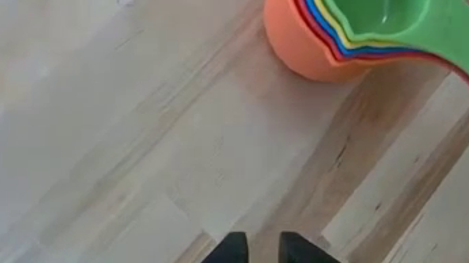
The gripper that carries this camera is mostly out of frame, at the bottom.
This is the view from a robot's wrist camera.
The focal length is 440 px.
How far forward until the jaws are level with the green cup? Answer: Close to 16.4 centimetres.
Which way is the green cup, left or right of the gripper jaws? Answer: Hmm, right.
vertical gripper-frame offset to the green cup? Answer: A correction of 6.4 centimetres up.
